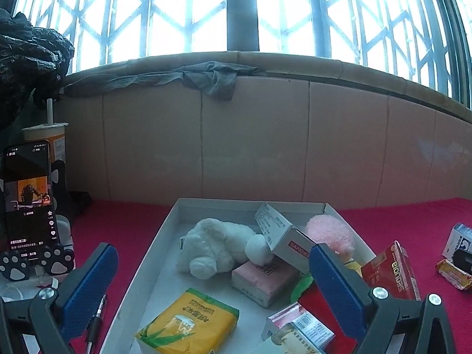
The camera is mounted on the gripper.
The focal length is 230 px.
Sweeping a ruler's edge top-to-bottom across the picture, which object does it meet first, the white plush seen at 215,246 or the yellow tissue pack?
the white plush
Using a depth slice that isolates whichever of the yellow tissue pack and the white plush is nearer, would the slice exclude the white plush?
yes
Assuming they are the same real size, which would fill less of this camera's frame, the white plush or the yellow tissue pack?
the white plush
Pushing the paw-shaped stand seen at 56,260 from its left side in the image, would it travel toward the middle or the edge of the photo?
the middle
